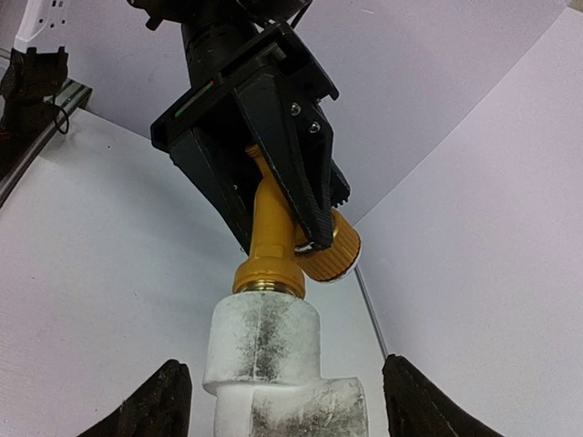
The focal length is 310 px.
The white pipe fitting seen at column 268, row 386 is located 0.6 in from the end effector's fingertips.
